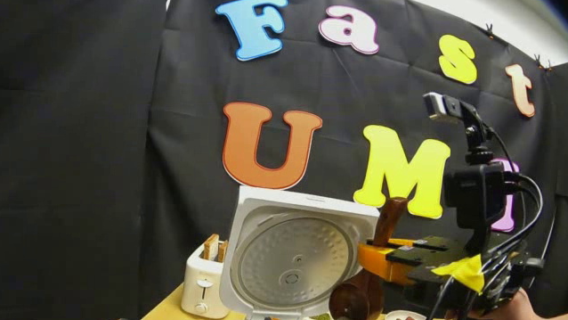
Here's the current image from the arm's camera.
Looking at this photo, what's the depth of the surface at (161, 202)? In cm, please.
It's about 83 cm away.
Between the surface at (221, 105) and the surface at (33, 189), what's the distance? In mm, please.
That's roughly 619 mm.
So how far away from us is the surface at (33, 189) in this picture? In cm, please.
The depth is 45 cm.
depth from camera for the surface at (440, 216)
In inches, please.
I'd estimate 33 in.
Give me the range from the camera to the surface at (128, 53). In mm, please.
About 703 mm from the camera.
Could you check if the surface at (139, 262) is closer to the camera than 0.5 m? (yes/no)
No
